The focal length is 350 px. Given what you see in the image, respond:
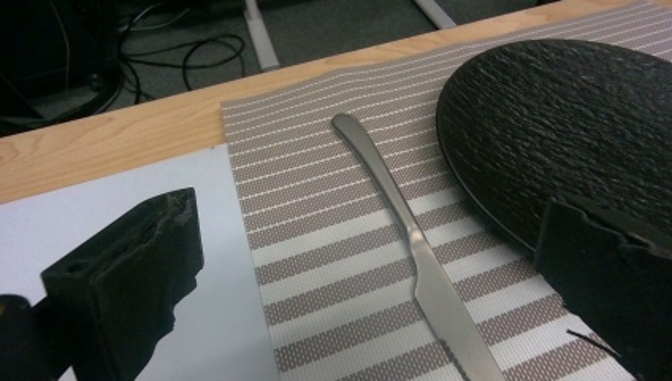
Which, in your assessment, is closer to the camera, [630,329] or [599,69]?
[630,329]

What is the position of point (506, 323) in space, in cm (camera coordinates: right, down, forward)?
(8.6, 6.6, 17.2)

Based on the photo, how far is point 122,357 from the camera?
0.062 meters

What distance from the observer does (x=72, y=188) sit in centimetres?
22.9

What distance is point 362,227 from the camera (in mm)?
206

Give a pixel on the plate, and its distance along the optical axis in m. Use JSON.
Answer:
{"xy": [555, 135], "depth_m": 0.231}

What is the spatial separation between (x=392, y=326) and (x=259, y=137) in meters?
0.158

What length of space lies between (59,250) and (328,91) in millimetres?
213

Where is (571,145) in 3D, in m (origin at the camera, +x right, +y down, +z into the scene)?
(0.156, -0.030, 0.226)

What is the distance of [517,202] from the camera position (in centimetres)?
19.5

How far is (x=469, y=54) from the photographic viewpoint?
1.009 ft

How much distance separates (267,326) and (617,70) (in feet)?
0.992

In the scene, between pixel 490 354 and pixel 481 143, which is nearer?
pixel 490 354

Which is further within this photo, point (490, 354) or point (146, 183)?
point (146, 183)

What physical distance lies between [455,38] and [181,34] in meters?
1.475

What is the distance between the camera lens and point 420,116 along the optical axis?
0.845ft

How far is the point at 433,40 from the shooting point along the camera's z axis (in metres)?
0.346

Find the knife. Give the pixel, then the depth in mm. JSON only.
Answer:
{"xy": [431, 275], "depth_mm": 186}

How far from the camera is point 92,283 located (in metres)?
0.056
